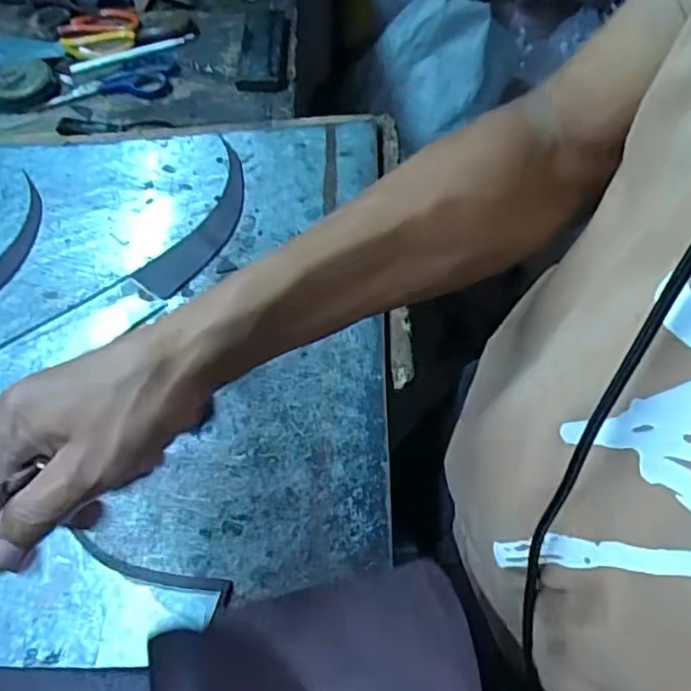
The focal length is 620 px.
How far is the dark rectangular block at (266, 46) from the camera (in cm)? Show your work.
Edge pixels: (265, 10), (261, 92)
Real span across the line of sight ≈ 10.3 cm
Span in pixels = √((265 - 261)² + (92 - 10)²) = 82 px
Distance = focal length × real span / span in pixels = 620 × 10.3 / 82 = 77.9 cm
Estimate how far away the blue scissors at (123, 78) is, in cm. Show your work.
Edge pixels: (45, 104), (180, 71)
Real span across the line of sight ≈ 16.6 cm
Span in pixels = √((180 - 45)² + (104 - 71)²) = 139 px
Distance = focal length × real span / span in pixels = 620 × 16.6 / 139 = 74.0 cm
